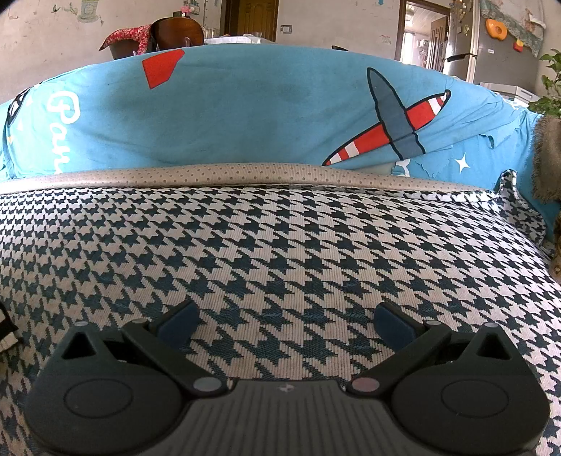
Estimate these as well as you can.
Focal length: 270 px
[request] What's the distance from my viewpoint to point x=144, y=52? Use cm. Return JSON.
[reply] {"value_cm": 108.0}
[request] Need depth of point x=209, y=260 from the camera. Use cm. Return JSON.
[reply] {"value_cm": 18.1}
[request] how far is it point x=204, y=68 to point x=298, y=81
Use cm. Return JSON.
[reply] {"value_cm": 11.4}
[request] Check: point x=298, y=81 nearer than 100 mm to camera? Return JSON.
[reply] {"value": false}
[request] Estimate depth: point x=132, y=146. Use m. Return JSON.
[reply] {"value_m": 0.296}
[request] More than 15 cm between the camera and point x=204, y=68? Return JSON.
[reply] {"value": true}
